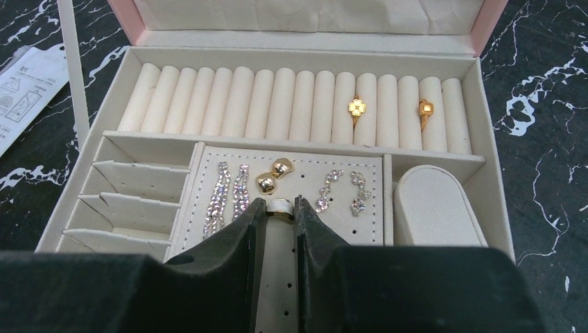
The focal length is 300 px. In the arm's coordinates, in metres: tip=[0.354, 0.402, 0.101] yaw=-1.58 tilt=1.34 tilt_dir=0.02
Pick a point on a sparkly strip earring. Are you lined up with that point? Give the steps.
Sparkly strip earring: at (215, 211)
Spot straight below the gripper: (278, 205)
Error right in the image: about -0.034 m
Error up in the image: about 0.000 m
Image right, in the arm's axes = (cos(yaw), sin(yaw)) = (cos(-1.58), sin(-1.58)) = (-0.009, -1.000)
Image up, in the arm's axes = (-sin(yaw), cos(yaw)) = (1.000, -0.009)
Move = error right * image right + error up * image up = -0.034 * (-0.009, -1.000) + 0.000 * (1.000, -0.009) = (0.000, 0.034) m
Target = tip + move = (0.354, 0.402) + (0.000, 0.034) = (0.354, 0.436) m
Length of the move = sqrt(0.000^2 + 0.034^2) = 0.034 m
Lined up (within 0.02 m)? 0.034 >= 0.02, so no
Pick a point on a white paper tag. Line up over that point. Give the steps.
White paper tag: at (35, 78)
Spot straight below the gripper: (278, 205)
Error right in the image: about -0.262 m
Error up in the image: about 0.171 m
Image right, in the arm's axes = (cos(yaw), sin(yaw)) = (cos(-1.58), sin(-1.58)) = (-0.009, -1.000)
Image up, in the arm's axes = (-sin(yaw), cos(yaw)) = (1.000, -0.009)
Move = error right * image right + error up * image up = -0.262 * (-0.009, -1.000) + 0.171 * (1.000, -0.009) = (0.173, 0.260) m
Target = tip + move = (0.354, 0.402) + (0.173, 0.260) = (0.527, 0.662) m
Length of the move = sqrt(0.173^2 + 0.260^2) = 0.312 m
Lined up to begin with (within 0.02 m)? 0.312 >= 0.02, so no
